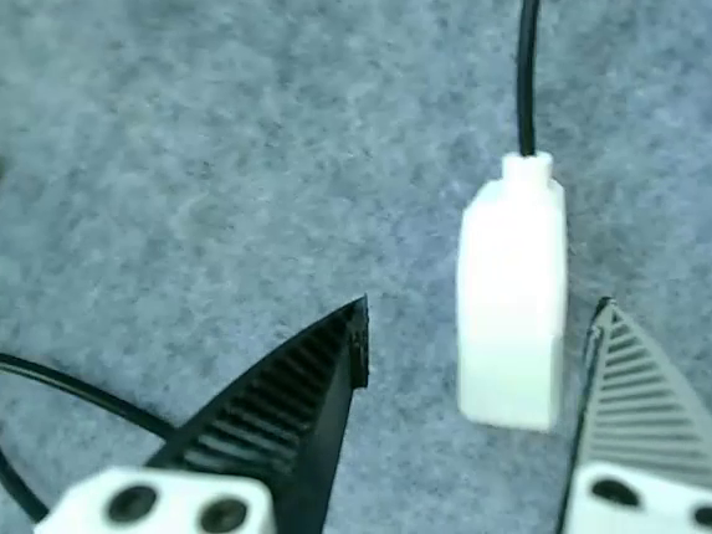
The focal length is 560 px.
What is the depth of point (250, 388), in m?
0.098
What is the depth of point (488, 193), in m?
0.123
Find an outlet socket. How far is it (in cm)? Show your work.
Position in the image: (510, 303)
Endpoints: (511, 153), (511, 427)
Apparent size = 427 - 153 = 274 px
True size: about 6.1 cm
Depth = focal length * true size / apparent size = 560 * 6.1 / 274 = 12.5 cm
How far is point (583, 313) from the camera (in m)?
0.139
